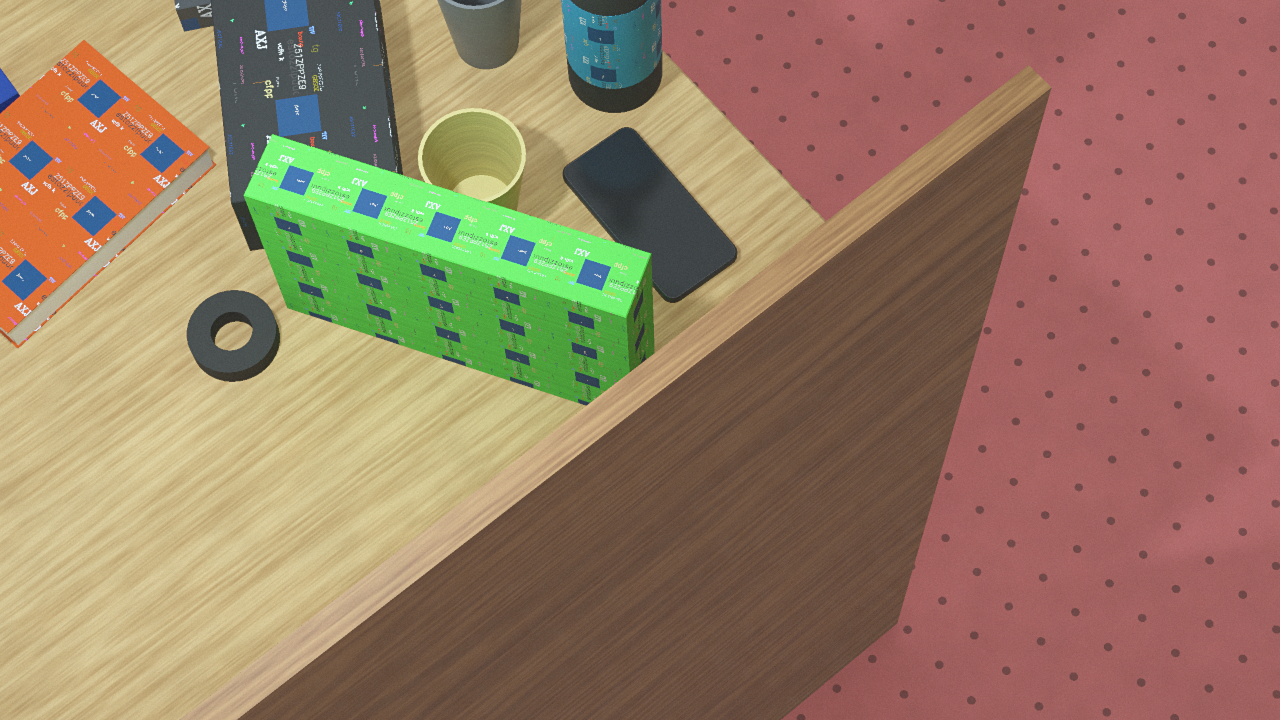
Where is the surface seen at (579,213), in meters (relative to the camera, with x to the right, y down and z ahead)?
(-0.047, -0.115, 1.866)

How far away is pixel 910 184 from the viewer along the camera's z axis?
4.603 feet

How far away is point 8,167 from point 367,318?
31.6 centimetres

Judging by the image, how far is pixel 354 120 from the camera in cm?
180.5

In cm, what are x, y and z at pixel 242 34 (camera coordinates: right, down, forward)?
(-30.6, -25.1, 183.6)

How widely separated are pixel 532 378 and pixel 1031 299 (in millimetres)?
979

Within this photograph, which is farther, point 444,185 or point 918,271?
point 444,185

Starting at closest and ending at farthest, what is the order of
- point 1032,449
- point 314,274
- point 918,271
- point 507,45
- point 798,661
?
1. point 918,271
2. point 314,274
3. point 507,45
4. point 798,661
5. point 1032,449

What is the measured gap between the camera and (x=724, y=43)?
2.751 meters

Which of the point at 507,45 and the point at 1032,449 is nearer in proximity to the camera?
the point at 507,45

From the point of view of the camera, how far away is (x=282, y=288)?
1803mm

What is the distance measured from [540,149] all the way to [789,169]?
32.99 inches

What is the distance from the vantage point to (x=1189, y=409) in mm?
2568

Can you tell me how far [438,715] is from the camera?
1554 mm

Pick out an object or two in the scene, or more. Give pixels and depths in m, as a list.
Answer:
- box (302, 85): 1.818 m

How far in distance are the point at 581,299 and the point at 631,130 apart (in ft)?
0.979

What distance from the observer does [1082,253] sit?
8.665 ft

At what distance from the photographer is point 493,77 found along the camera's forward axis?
1914 mm
